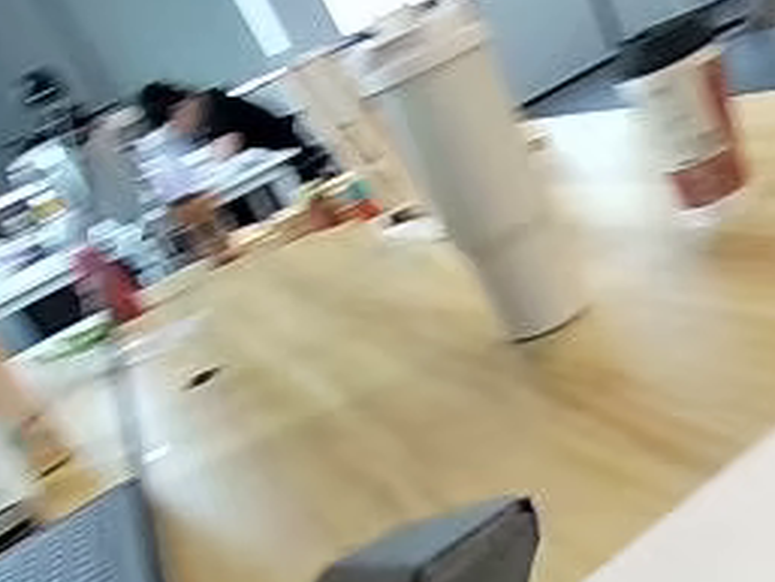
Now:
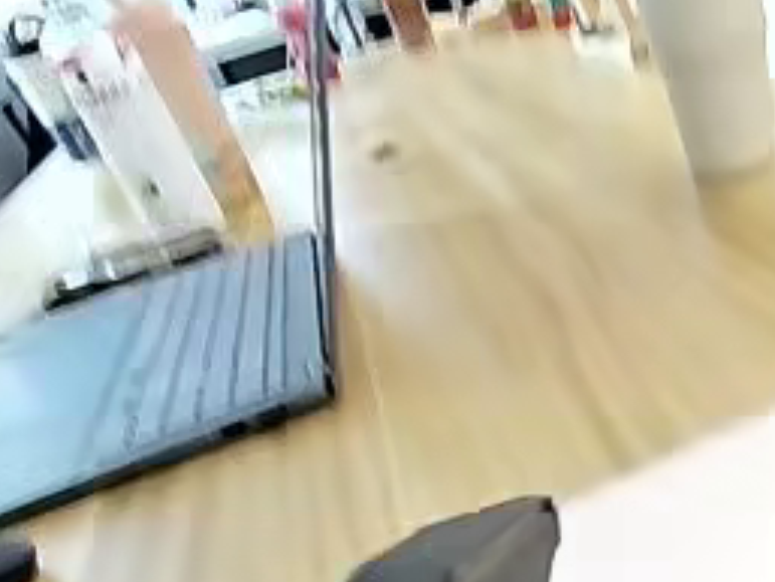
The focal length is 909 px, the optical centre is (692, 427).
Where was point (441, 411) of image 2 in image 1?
out of view
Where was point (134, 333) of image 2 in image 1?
out of view
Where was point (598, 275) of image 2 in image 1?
[435, 462]
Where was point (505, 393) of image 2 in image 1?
out of view
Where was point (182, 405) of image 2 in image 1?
out of view
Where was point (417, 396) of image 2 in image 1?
out of view
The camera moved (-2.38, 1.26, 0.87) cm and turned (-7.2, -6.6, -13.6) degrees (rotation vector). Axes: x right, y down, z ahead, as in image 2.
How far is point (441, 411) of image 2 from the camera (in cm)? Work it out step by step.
Same point in image 1: out of view, so can't triangulate
Depth by eye: about 40.3 cm
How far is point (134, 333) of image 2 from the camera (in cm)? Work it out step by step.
Same point in image 1: out of view, so can't triangulate
Depth by eye: about 54.3 cm
